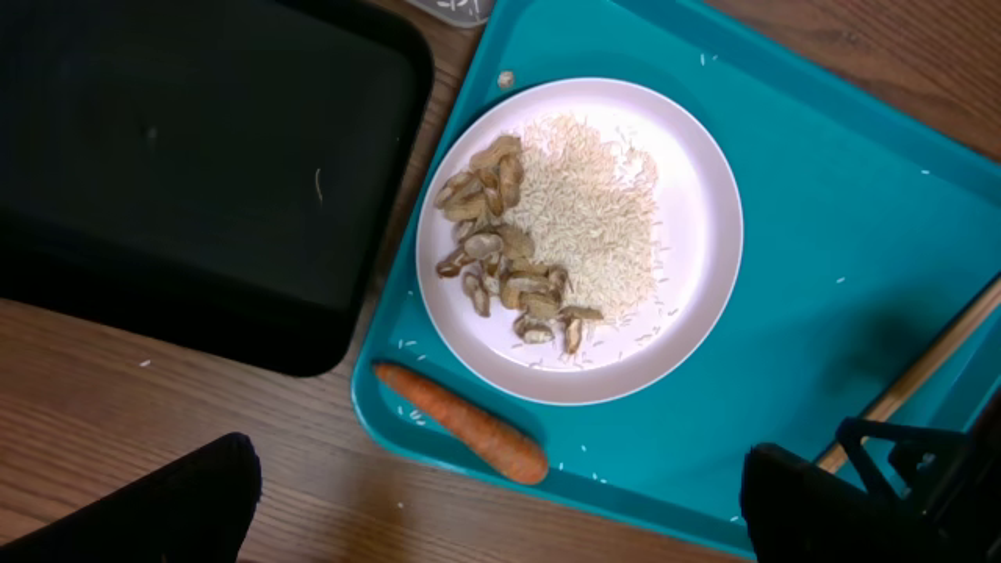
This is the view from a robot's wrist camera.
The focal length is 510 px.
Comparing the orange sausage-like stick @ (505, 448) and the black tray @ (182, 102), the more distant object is the orange sausage-like stick.
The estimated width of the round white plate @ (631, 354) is 18.7 centimetres.
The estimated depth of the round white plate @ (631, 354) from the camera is 32.2 centimetres.
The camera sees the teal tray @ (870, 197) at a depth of 31.6 centimetres.
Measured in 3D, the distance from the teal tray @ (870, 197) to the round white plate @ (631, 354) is 18.0 centimetres.
